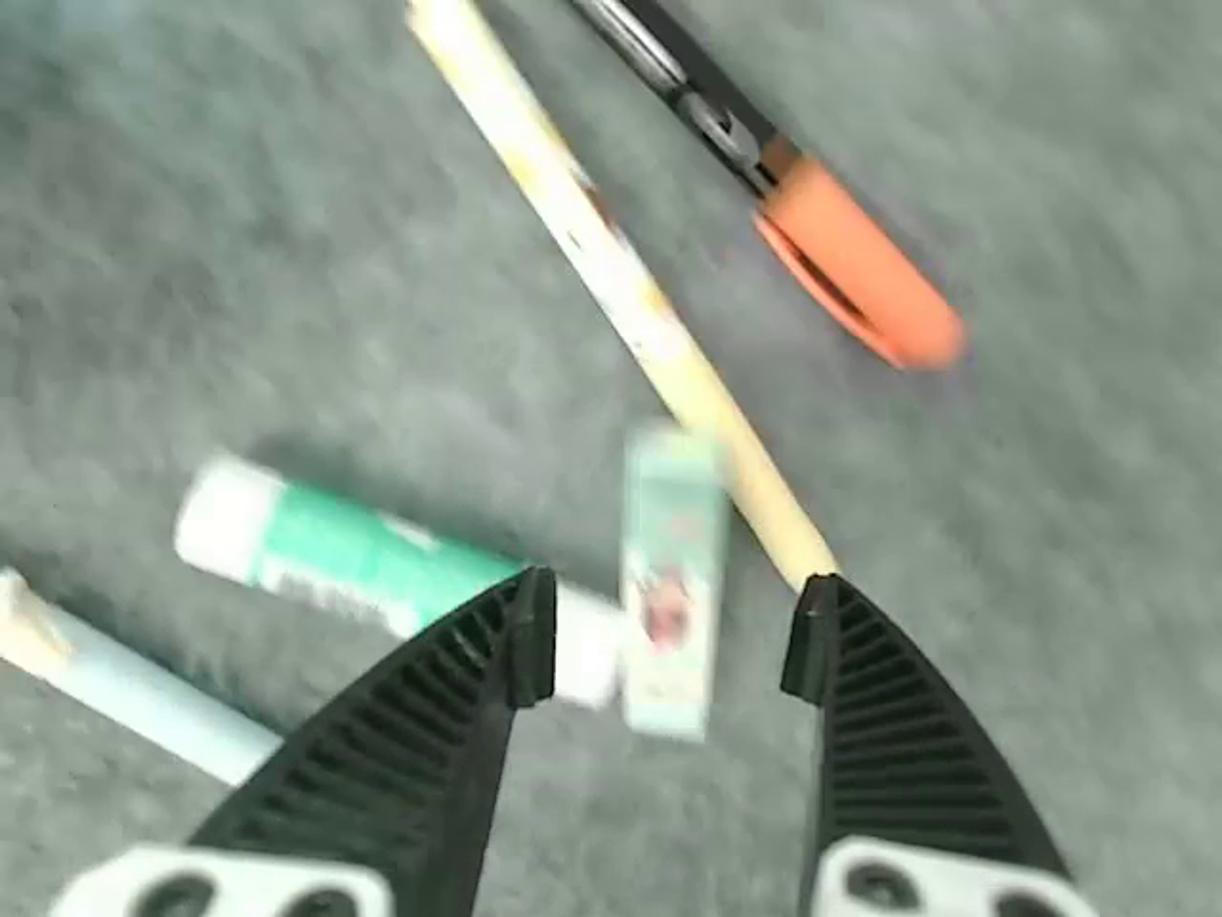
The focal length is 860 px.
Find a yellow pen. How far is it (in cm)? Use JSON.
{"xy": [611, 287], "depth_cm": 15.2}
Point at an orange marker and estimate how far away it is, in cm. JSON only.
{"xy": [821, 228], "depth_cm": 15.1}
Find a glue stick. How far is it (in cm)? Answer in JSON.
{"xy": [365, 556], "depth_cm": 15.7}
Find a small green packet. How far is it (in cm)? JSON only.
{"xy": [673, 575], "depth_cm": 15.7}
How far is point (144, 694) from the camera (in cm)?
16.7
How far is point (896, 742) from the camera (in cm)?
9.3
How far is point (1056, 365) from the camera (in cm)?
17.2
